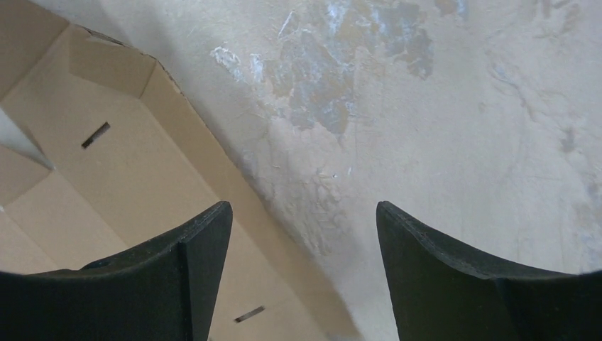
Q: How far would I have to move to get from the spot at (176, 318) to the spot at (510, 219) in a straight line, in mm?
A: Just about 295 mm.
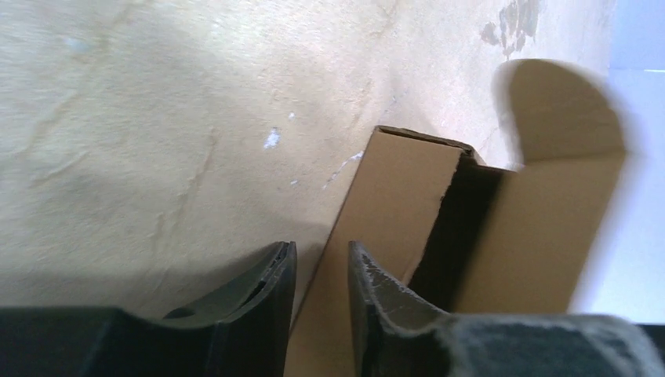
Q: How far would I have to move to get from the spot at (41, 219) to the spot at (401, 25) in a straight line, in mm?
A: Just about 160 mm.
